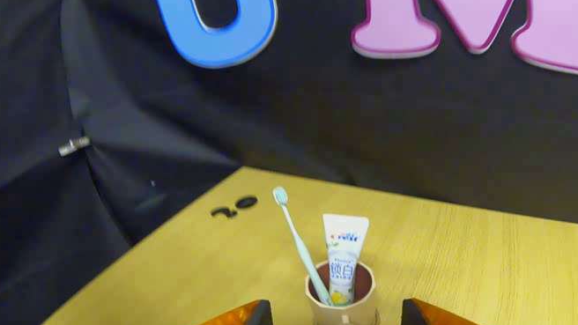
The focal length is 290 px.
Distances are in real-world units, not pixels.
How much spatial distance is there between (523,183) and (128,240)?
44.79 inches

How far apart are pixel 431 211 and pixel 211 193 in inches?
23.34

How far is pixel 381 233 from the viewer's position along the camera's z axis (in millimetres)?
516

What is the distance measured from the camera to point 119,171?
0.854 m

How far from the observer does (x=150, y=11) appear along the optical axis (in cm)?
57.9

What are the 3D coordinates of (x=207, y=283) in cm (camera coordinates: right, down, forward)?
(-16.2, 25.2, 47.8)

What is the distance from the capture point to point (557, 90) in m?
0.267

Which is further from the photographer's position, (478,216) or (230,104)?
(230,104)

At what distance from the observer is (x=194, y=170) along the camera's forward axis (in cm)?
90.8

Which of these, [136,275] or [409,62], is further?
[136,275]

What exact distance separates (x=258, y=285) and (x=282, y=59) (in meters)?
0.473

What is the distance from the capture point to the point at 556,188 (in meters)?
0.354

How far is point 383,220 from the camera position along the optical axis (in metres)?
0.552

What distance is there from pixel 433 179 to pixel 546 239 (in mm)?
287

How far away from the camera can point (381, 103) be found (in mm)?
475

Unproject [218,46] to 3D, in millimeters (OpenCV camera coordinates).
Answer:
(-161, -284, 556)

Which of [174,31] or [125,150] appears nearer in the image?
[174,31]

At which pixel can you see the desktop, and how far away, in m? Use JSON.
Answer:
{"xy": [517, 269], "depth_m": 0.331}
